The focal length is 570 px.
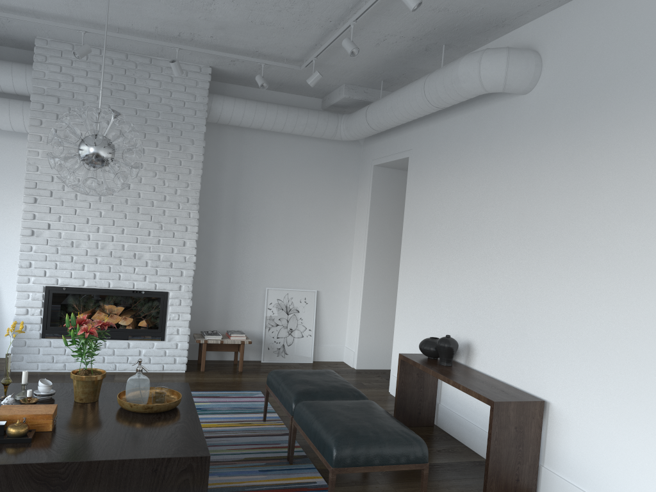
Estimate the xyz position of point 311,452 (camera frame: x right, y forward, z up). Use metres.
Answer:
(-0.12, 4.06, -1.48)

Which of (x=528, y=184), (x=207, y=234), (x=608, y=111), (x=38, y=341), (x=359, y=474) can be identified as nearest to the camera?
(x=608, y=111)

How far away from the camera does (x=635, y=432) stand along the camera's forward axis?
301 cm

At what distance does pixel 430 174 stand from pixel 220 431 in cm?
295

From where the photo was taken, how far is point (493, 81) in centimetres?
401

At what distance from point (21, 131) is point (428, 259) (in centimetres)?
417

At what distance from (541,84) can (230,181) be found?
148 inches

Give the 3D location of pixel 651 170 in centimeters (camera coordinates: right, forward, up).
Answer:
(173, 305, 41)

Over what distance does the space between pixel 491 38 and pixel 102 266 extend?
4169 millimetres

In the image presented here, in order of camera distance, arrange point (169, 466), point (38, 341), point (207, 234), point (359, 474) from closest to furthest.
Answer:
point (169, 466) < point (359, 474) < point (38, 341) < point (207, 234)

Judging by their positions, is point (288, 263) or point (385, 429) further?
point (288, 263)

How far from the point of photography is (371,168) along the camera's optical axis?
679 cm

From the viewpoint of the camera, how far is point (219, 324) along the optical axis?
6657mm

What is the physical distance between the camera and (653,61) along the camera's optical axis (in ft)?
10.1

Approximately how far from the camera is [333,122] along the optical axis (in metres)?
6.49

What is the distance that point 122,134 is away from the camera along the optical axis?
339 centimetres

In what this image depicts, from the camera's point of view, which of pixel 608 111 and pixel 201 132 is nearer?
pixel 608 111

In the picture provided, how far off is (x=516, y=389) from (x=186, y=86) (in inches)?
169

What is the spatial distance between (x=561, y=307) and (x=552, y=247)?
0.40 m

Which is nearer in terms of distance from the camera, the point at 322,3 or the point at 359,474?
the point at 359,474

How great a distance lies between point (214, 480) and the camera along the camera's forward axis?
3459mm

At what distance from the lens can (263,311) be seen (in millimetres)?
6817

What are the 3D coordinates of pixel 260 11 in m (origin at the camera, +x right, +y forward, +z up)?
(-0.52, 4.36, 1.80)
